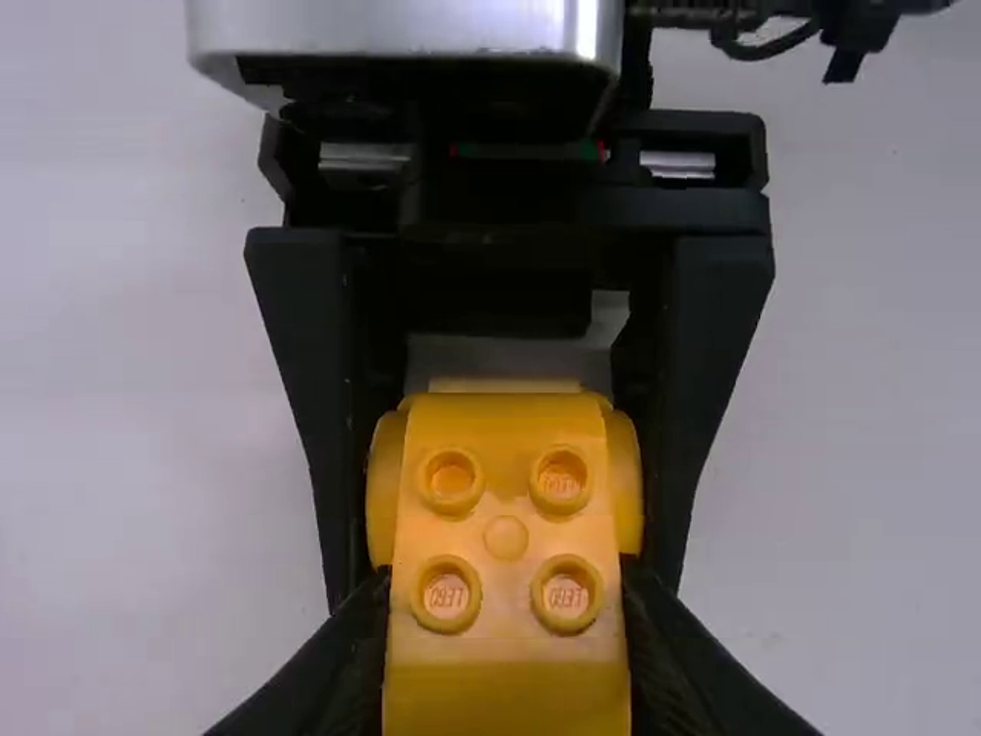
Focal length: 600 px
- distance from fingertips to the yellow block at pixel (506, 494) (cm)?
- 1.8 centimeters
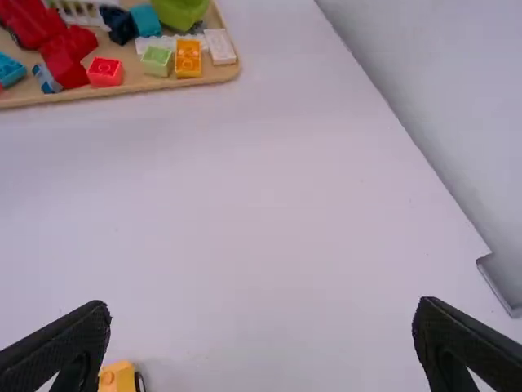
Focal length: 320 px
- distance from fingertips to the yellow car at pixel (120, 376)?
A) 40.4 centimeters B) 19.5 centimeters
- B
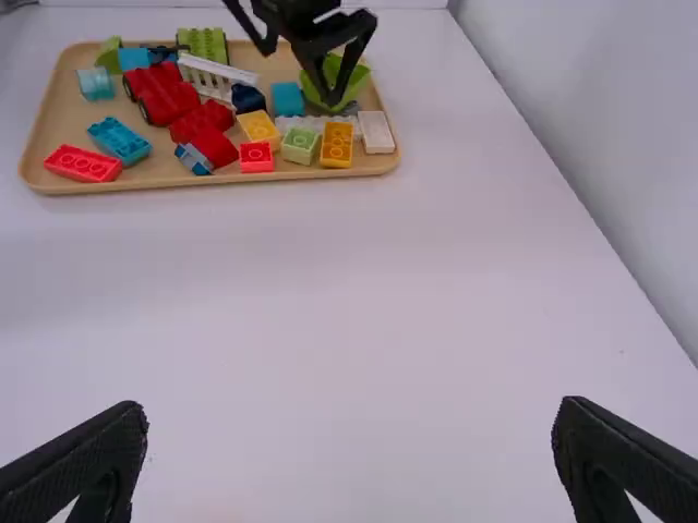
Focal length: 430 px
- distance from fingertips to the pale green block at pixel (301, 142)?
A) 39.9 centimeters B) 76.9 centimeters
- A
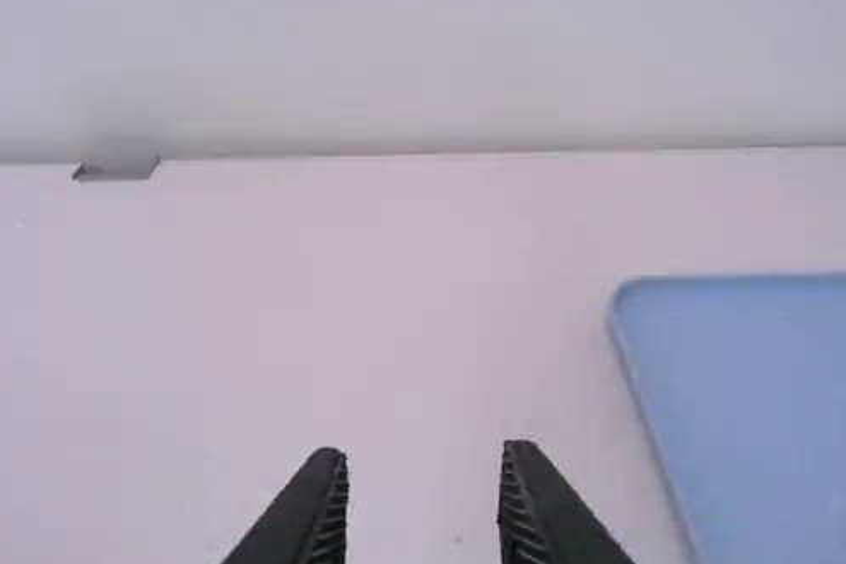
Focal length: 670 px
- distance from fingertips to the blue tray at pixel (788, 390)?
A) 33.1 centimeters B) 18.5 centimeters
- A
